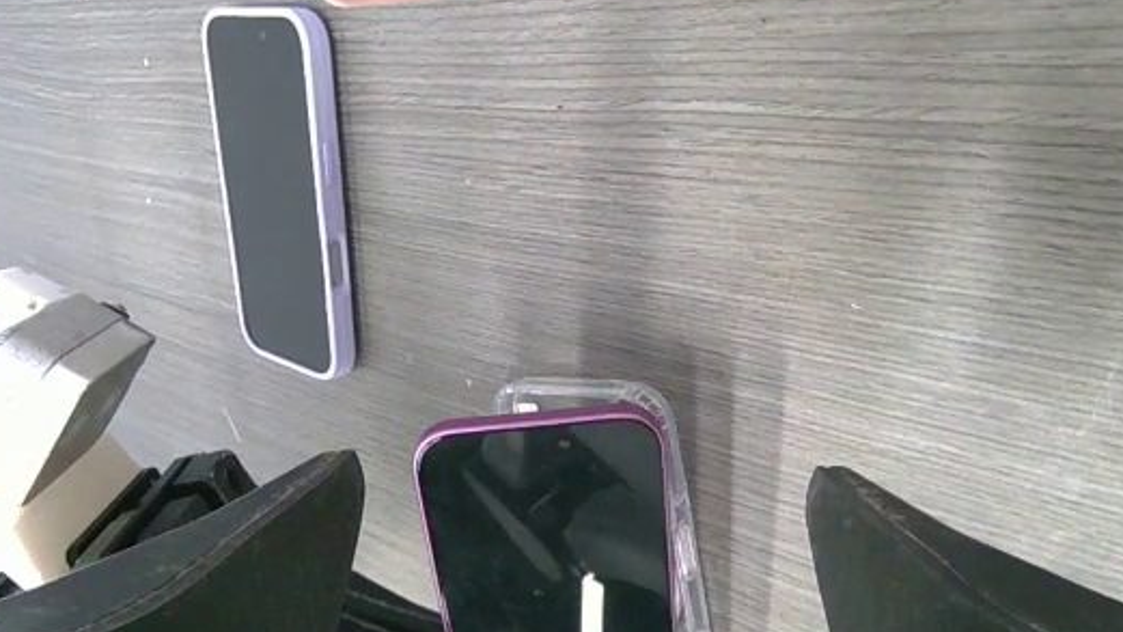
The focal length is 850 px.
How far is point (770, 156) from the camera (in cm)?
22.9
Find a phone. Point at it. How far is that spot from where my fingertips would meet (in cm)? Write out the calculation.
Where the fingertips would meet: at (579, 483), depth ≈ 14.9 cm
Phone: at (270, 70), depth ≈ 32.8 cm
Ahead = object depth − fingertip depth = 32.8 − 14.9 = 17.9 cm
Right of the fingertips ≈ -12.4 cm
Down from the fingertips ≈ -13.9 cm
Total distance = √(ahead² + right² + down²) = √(17.9² + (-12.4)² + (-13.9)²) = 25.8 cm
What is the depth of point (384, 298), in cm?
34.7
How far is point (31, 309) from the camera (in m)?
0.21
